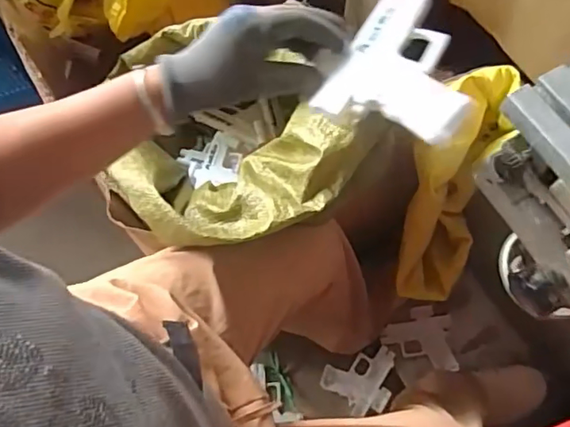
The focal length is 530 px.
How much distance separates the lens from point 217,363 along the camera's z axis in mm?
592

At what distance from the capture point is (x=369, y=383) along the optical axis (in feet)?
3.54

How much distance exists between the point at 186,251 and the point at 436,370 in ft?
1.96

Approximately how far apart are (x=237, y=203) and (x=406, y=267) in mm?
382

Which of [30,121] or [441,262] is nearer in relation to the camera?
[30,121]

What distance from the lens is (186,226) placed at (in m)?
0.61

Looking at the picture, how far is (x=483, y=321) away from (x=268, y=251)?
1.898ft

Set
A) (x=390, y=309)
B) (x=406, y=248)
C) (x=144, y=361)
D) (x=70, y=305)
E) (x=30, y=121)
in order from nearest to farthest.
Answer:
1. (x=70, y=305)
2. (x=144, y=361)
3. (x=30, y=121)
4. (x=406, y=248)
5. (x=390, y=309)

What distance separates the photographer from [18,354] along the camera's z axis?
0.881ft

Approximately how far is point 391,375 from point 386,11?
2.671ft

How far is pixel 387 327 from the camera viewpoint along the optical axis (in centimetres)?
108.6

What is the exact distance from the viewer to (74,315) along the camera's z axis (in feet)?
1.02

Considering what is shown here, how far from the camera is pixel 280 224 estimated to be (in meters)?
0.62

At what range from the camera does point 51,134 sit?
399mm

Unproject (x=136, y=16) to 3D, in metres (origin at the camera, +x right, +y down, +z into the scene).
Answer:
(-0.292, -0.392, 0.995)

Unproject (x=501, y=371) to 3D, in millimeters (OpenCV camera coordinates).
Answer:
(382, 268, 972)

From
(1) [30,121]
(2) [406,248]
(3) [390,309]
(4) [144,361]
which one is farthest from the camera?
(3) [390,309]

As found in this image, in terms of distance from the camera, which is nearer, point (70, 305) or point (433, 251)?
point (70, 305)

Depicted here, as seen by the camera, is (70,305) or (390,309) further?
(390,309)

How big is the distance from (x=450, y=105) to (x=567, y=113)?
0.279ft

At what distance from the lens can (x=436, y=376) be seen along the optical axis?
39.95 inches

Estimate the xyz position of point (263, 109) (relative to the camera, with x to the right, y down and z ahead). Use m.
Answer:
(-0.039, -0.192, 0.935)

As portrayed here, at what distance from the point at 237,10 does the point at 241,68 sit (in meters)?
0.04
